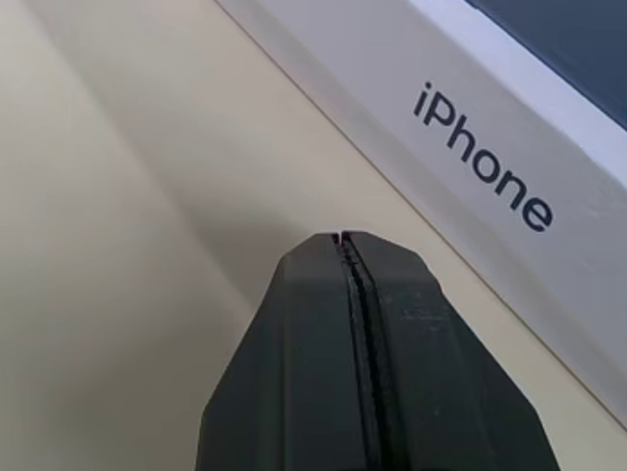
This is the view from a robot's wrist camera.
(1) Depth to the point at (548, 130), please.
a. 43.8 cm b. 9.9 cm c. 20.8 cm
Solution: b
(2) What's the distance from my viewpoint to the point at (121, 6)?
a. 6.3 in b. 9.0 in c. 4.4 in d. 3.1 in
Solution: a
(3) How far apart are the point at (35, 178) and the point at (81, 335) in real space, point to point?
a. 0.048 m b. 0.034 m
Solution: b
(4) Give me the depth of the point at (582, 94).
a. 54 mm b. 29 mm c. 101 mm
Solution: c
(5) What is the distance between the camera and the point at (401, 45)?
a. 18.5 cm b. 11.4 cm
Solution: b
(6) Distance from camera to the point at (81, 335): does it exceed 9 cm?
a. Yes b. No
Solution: a
